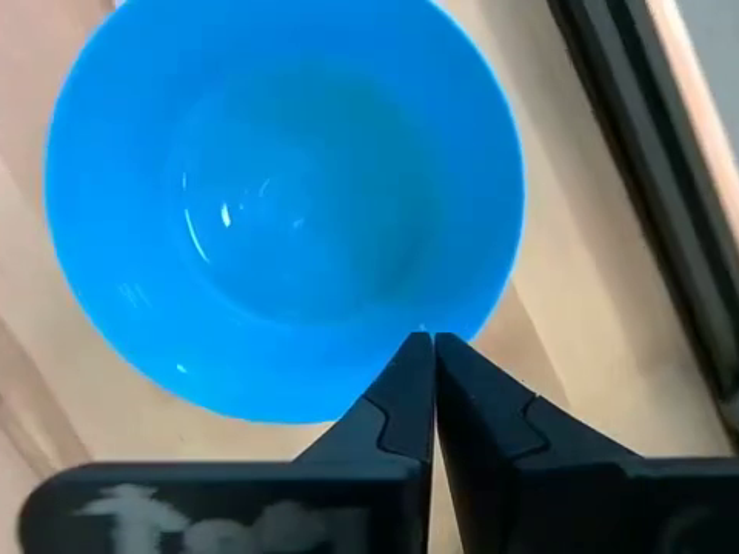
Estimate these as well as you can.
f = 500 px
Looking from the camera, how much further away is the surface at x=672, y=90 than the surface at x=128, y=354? Estimated 26 millimetres.
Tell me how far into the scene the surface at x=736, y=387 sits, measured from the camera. Roughly 172 millimetres from the viewpoint.
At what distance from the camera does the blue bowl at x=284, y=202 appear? Close to 168 millimetres.
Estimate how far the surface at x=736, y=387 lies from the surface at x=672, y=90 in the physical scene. Close to 107 millimetres.
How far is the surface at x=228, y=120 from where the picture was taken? I'd say 162 millimetres.
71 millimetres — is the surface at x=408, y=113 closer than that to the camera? No.
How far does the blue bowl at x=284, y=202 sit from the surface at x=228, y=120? They're about 31 millimetres apart.
